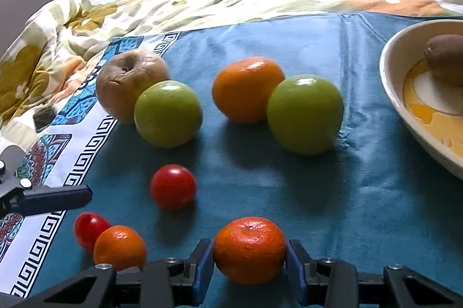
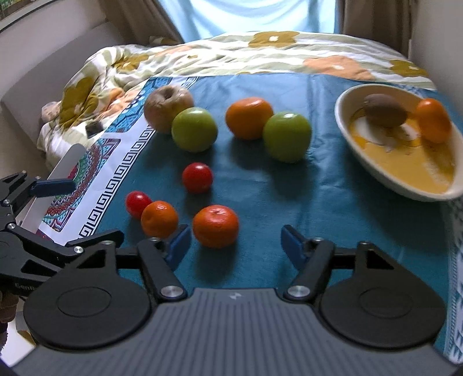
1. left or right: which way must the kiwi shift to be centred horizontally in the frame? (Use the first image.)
Left
